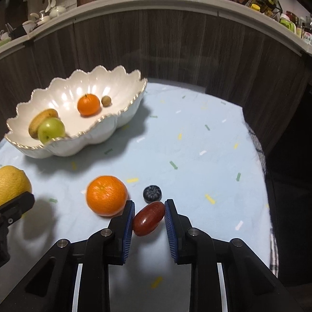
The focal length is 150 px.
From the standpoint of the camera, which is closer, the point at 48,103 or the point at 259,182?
the point at 259,182

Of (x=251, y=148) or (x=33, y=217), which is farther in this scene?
(x=251, y=148)

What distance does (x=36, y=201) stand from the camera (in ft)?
0.492

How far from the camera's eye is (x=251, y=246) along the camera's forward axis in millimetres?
120

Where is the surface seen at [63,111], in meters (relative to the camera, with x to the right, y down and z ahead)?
(-0.212, -0.105, 0.283)

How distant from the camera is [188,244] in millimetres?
67

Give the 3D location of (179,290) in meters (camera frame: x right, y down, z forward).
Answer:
(0.025, 0.129, 0.097)

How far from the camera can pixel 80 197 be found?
0.163 m

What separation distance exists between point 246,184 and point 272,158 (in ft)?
1.867

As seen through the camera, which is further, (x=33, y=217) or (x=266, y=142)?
(x=266, y=142)

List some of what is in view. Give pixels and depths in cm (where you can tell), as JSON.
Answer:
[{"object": "dark red oval fruit", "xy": [148, 219], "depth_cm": 10.2}, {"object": "light blue patterned cloth", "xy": [207, 149], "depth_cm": 22.1}, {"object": "dark appliance", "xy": [309, 168]}, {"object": "loose mandarin", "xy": [106, 196], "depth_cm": 13.5}, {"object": "blueberry", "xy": [152, 193], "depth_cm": 16.0}]

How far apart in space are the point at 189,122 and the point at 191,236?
23.1 cm

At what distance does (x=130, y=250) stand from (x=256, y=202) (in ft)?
0.538

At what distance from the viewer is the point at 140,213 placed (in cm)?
10.6

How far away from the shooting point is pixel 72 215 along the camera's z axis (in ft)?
0.480

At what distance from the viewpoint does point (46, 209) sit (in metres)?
0.146

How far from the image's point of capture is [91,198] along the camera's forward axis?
13.5cm

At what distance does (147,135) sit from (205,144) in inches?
3.71
